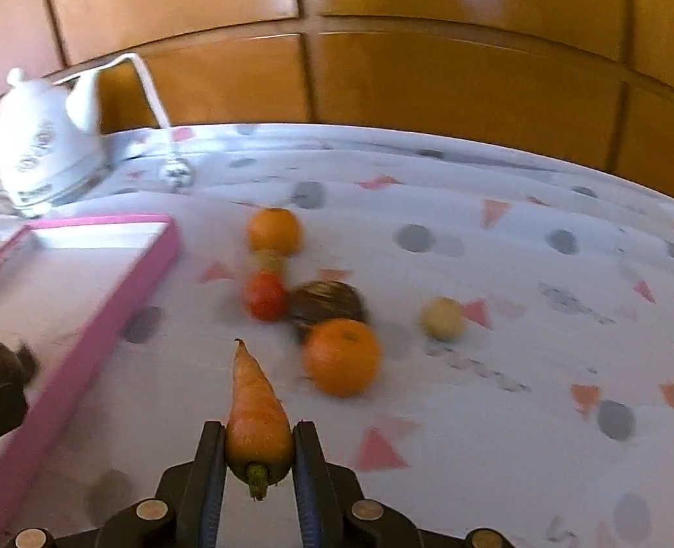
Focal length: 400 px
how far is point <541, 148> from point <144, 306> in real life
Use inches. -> 18 inches.
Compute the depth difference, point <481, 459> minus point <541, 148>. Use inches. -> -10 inches.
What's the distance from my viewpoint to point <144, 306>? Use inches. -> 10 inches.
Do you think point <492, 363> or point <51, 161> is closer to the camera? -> Point <492, 363>.
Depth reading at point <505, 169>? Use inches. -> 16 inches.
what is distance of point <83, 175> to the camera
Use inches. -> 16 inches.
